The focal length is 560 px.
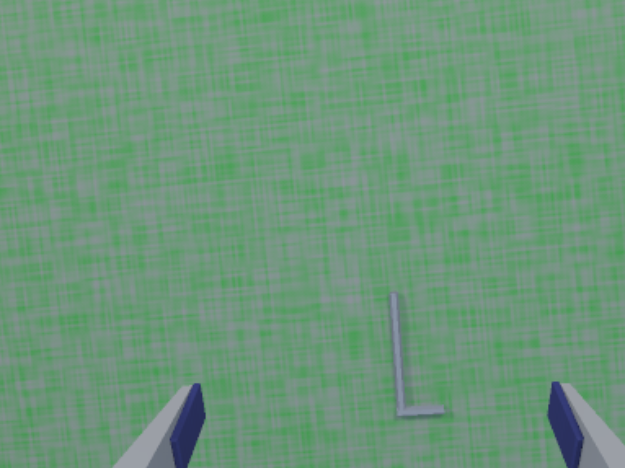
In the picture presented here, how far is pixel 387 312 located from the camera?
18.5 centimetres

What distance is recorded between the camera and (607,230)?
172mm

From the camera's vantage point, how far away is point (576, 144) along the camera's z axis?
0.172 meters

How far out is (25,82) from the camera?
19.7 centimetres

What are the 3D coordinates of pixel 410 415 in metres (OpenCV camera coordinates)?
(0.032, 0.059, 0.183)

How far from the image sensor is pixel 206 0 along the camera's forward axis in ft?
0.610

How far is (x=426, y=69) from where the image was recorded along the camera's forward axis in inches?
6.98

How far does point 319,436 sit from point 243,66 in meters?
0.125

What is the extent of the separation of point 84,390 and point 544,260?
6.28 inches

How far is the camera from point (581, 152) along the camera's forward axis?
0.564 ft

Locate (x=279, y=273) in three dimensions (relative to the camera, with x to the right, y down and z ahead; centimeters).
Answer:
(-1.0, 1.3, 18.9)

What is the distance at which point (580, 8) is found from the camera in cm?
16.9
